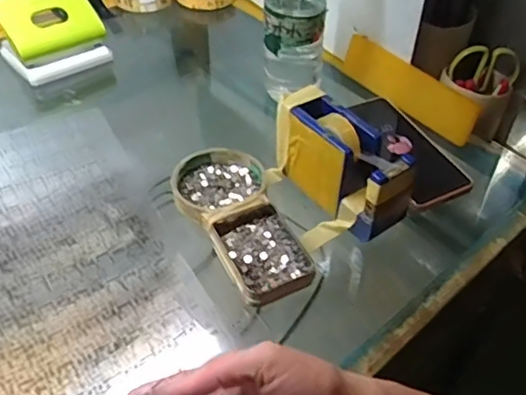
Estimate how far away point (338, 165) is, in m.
0.464
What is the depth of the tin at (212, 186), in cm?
50.3
